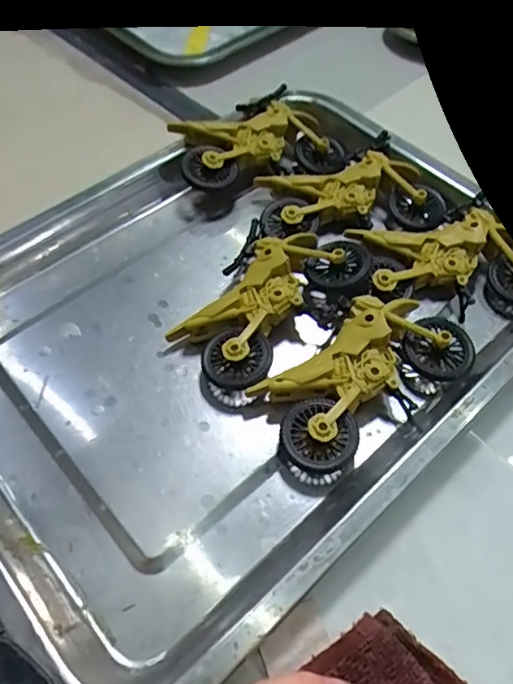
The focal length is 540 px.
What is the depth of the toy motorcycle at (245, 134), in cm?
38.3
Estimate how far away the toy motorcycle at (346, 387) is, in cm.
28.9
